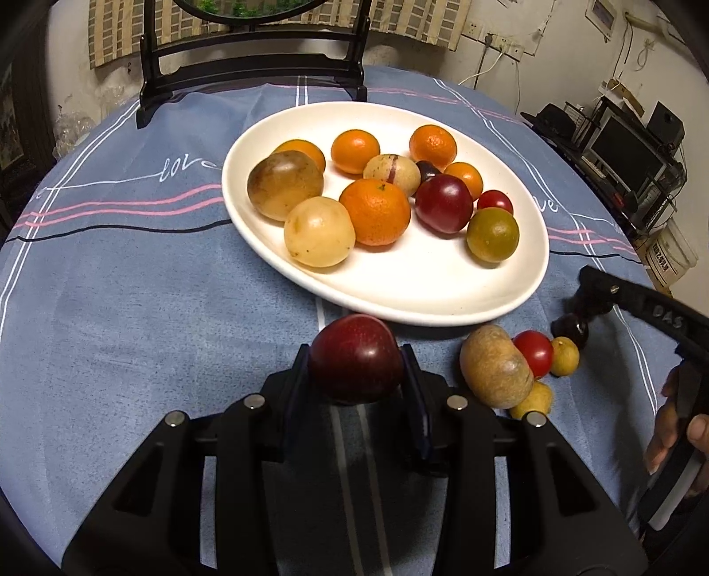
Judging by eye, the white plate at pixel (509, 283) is six inches from the camera.
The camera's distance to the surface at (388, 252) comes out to seven inches.
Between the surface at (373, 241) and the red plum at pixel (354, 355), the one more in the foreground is the red plum at pixel (354, 355).
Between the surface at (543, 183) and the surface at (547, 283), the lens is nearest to the surface at (547, 283).
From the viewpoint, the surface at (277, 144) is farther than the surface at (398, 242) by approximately one inch.
